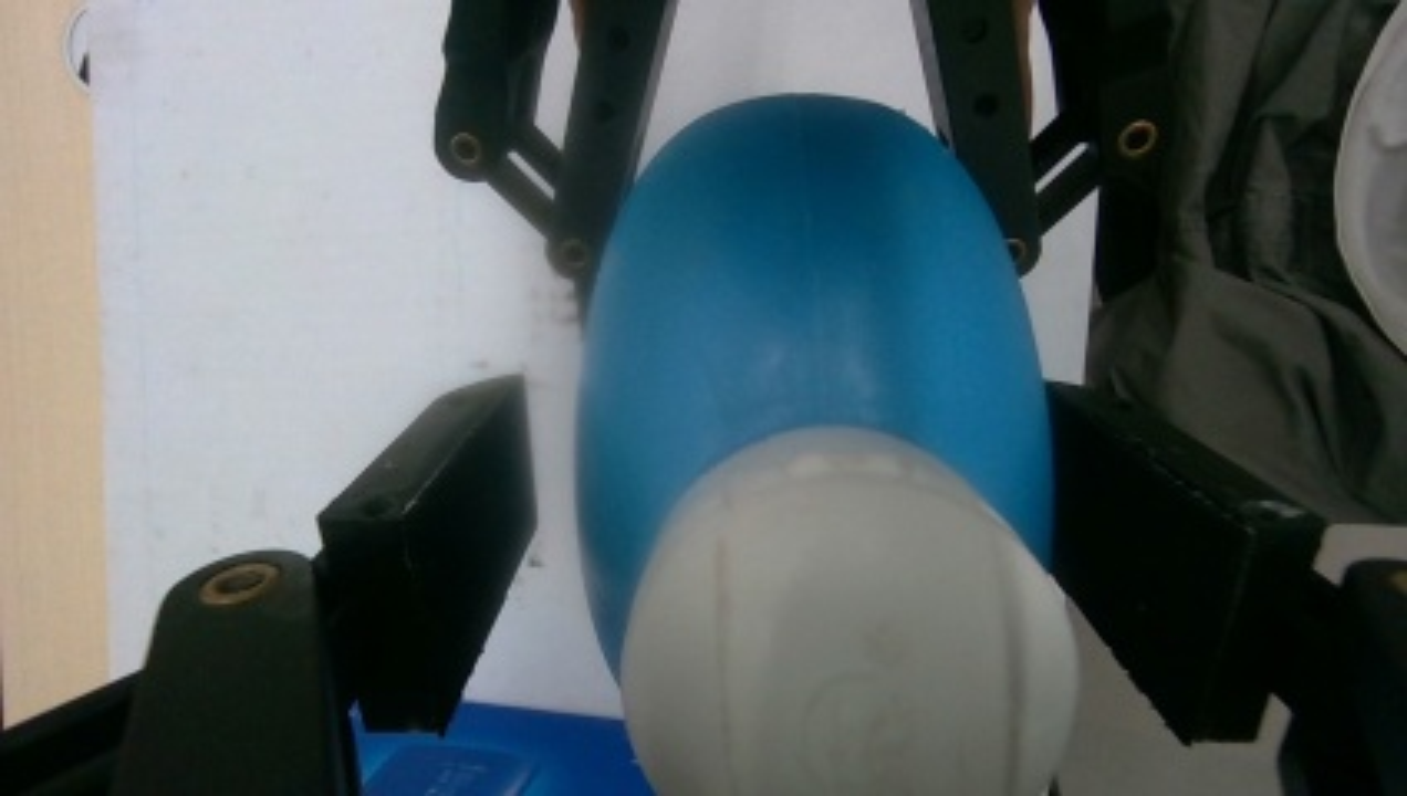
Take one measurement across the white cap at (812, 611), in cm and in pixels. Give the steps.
True size ≈ 2.8 cm
Edges: (635, 611), (1063, 611)
Size in pixels = 1063 − 635 = 428 px
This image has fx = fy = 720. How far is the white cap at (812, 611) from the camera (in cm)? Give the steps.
Depth = focal length × true size ÷ size in pixels = 720 × 2.8 ÷ 428 = 4.7 cm
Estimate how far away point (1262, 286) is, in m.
0.402
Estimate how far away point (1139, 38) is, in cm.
9.3
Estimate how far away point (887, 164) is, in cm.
6.6
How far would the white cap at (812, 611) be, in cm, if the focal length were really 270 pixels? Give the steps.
Depth = focal length × true size ÷ size in pixels = 270 × 2.8 ÷ 428 = 1.8 cm
